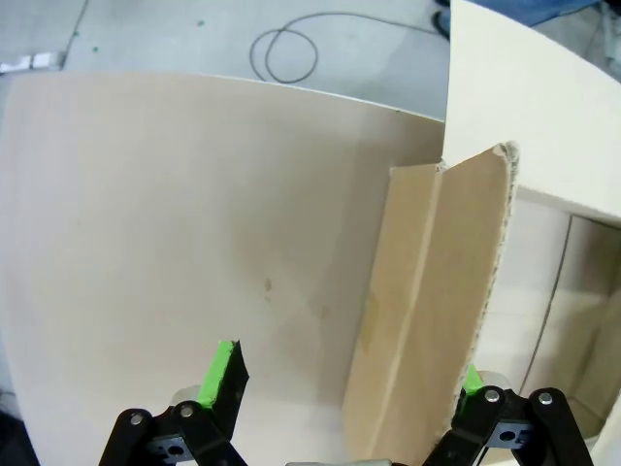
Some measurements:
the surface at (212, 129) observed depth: 28.0 cm.
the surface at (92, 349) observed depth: 30.5 cm.
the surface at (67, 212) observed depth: 28.0 cm.
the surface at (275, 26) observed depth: 106.4 cm.
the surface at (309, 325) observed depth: 31.6 cm.
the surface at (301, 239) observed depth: 30.1 cm.
